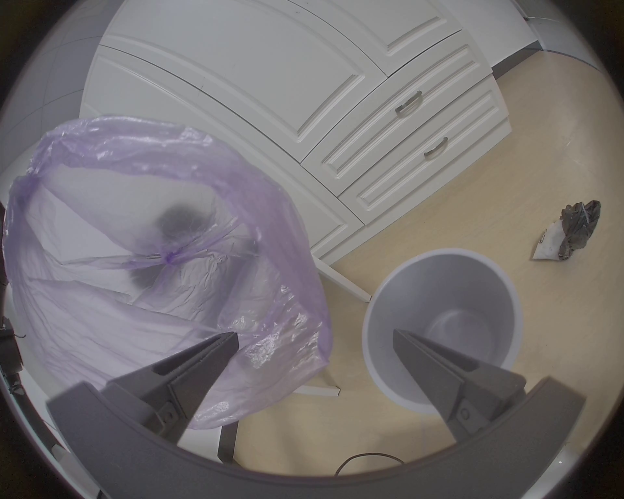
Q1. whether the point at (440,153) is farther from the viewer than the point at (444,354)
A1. yes

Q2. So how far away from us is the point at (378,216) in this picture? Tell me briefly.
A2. Looks like 67.0 cm.

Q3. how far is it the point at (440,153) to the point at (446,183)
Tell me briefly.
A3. Close to 13.3 cm.

